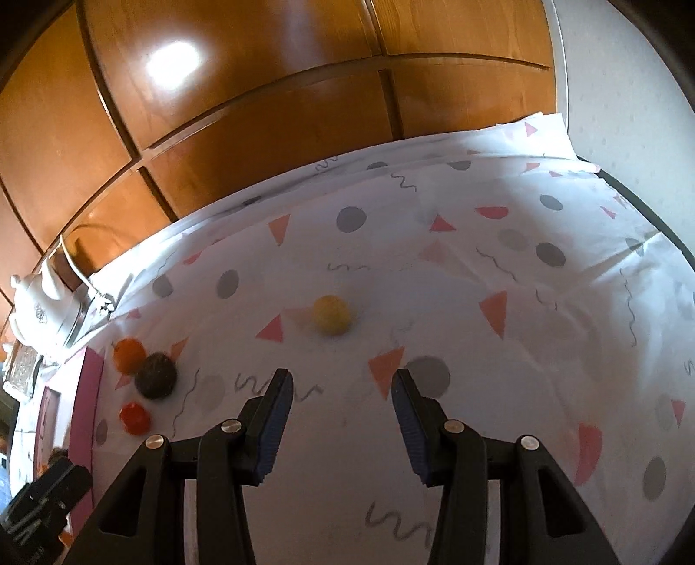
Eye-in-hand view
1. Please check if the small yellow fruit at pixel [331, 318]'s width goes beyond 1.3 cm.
Yes
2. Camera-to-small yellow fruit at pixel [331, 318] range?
Estimated at 18 cm.
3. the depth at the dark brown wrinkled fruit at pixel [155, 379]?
The depth is 18 cm.
